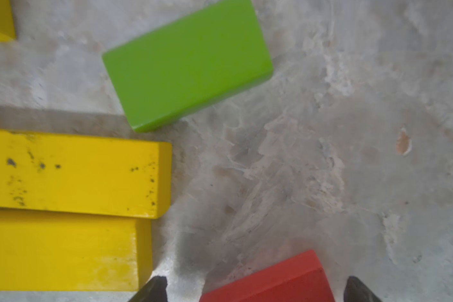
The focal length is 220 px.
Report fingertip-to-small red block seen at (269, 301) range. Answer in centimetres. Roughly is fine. 1cm
